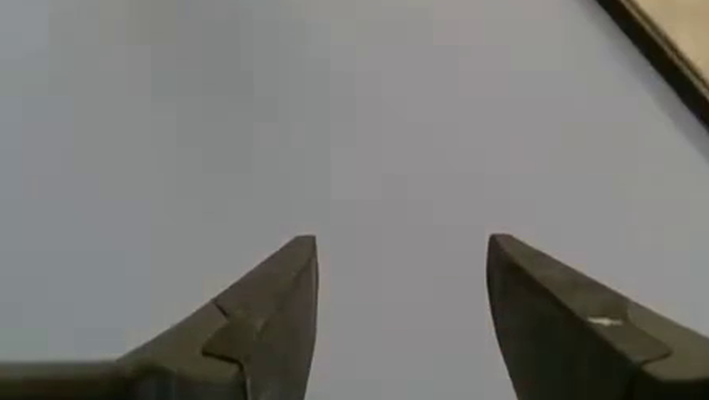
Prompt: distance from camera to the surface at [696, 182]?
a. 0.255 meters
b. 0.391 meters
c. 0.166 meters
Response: b

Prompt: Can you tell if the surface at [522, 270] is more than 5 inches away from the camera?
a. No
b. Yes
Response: a

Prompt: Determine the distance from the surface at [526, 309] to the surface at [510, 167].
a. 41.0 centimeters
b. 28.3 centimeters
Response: b

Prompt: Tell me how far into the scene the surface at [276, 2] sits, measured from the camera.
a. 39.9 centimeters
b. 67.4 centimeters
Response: a

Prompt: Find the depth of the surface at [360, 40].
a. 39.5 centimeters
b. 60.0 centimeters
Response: a

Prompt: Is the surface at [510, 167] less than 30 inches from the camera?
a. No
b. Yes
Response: b

